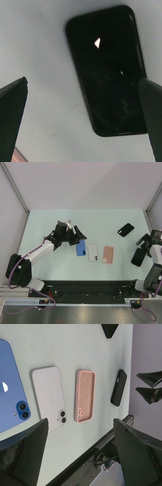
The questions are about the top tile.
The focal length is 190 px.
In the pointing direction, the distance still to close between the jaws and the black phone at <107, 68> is 4.7 centimetres.
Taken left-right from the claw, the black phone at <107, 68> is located 2.6 centimetres to the right.
